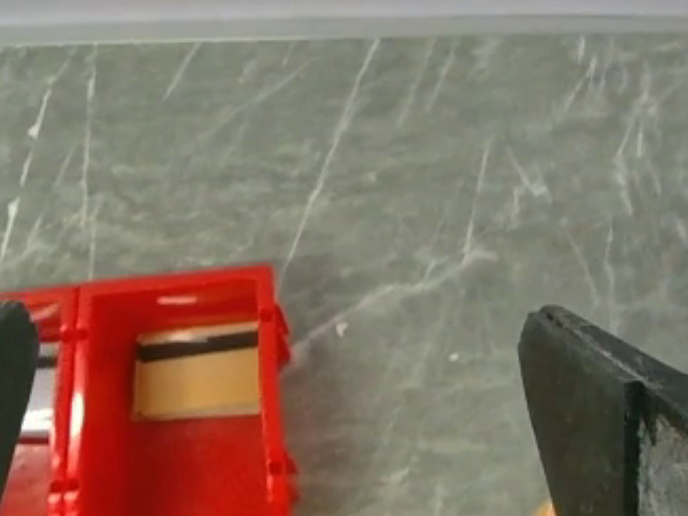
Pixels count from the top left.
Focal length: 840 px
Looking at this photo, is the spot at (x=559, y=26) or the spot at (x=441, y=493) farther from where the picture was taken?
The spot at (x=559, y=26).
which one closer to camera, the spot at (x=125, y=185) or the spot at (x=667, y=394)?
The spot at (x=667, y=394).
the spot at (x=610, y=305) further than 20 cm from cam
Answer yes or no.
Yes.
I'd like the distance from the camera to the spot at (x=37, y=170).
64.7 cm.
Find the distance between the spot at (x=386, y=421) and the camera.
53.7 cm.
